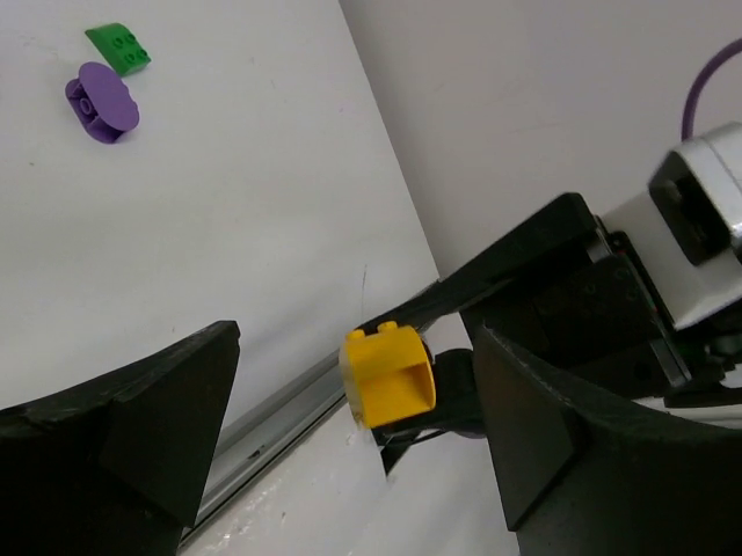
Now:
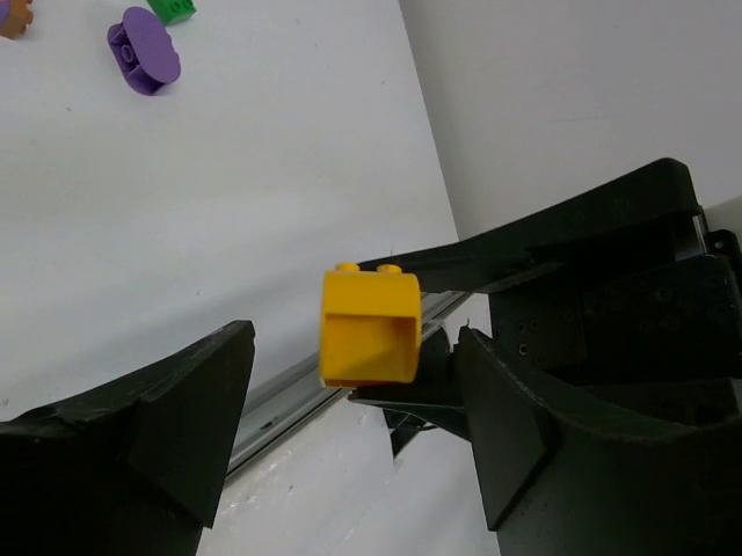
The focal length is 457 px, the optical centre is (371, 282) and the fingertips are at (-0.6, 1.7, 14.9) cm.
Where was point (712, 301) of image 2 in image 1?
[624, 287]
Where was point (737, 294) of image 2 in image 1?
[639, 279]
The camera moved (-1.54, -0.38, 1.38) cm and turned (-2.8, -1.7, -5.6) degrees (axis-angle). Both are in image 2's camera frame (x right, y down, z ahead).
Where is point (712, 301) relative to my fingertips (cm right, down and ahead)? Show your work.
In image 1: (624, 287)
Lens distortion: small
With the camera's turn undone = (624, 287) rotated by (2.8, 1.7, 5.6) degrees = (641, 290)
Parallax in x = 641 - 712 = -71 px
Pixels from centre = 641 - 371 = 270 px
Depth = (focal length · move right - pixels from centre · move ahead) / parallax = (457 · (-1.54) - 270 · 1.38) / (-71) = (-703.78 - 372.6) / (-71) = -1076.38 / (-71) = 15.2 cm
Right of the camera ≈ 11.5 cm
Down from the camera ≈ 0.7 cm
Offset = (right, down, depth) - fingertips = (11.5, 0.7, 15.2) - (-0.6, 1.7, 14.9) = (12.1, -1.0, 0.3) cm
Between the fingers? no
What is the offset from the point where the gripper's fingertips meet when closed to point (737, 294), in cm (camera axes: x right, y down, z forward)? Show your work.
In image 1: (639, 279)
Lens distortion: small
With the camera's turn undone = (639, 279) rotated by (2.8, 1.7, 5.6) degrees = (658, 284)
Parallax in x = 658 - 737 = -79 px
Pixels from centre = 658 - 371 = 287 px
Depth = (focal length · move right - pixels from centre · move ahead) / parallax = (457 · (-1.54) - 287 · 1.38) / (-79) = (-703.78 - 396.06) / (-79) = -1099.84 / (-79) = 13.9 cm
Right of the camera ≈ 11.3 cm
Down from the camera ≈ 0.4 cm
Offset = (right, down, depth) - fingertips = (11.3, 0.4, 13.9) - (-0.6, 1.7, 14.9) = (11.9, -1.3, -1.0) cm
Between the fingers? no
